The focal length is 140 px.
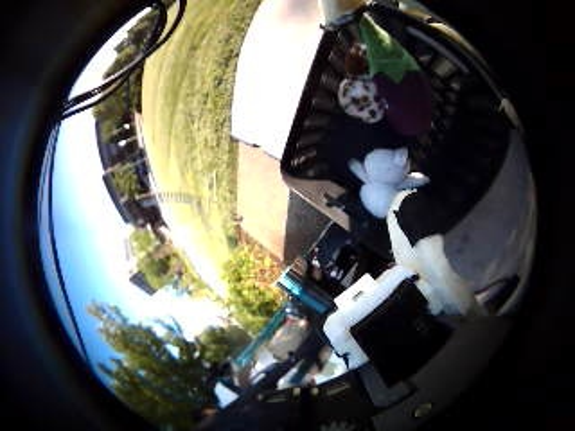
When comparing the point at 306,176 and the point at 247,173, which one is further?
the point at 247,173

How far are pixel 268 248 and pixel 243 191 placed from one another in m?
0.906

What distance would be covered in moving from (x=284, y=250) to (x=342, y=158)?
5.143 ft

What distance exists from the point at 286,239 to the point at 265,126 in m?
1.333

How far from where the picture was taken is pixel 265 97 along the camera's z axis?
0.305 m

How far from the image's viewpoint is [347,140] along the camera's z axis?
0.264m

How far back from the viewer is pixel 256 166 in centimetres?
125.9

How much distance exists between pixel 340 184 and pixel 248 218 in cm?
166.6

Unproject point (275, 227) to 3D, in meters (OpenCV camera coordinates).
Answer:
(-0.123, 0.177, 1.558)

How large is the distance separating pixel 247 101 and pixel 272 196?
101.1 centimetres

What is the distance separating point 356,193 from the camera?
300mm

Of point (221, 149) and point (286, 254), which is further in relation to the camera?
point (286, 254)

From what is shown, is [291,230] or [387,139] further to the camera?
[291,230]

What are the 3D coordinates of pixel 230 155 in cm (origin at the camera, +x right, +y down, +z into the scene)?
(-60.0, -61.1, 134.6)

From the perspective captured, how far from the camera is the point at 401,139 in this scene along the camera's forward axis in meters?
0.194

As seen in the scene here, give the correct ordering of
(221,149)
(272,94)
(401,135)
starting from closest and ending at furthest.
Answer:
(401,135), (272,94), (221,149)

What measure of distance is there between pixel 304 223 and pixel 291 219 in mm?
141

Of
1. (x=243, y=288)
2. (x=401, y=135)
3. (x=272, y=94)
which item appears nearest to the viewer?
(x=401, y=135)

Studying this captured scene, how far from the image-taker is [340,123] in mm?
251

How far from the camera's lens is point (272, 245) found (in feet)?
6.019

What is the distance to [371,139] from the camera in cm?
23.3

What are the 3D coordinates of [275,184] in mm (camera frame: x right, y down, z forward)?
(-97, -253, 1221)

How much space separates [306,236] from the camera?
1.334 meters
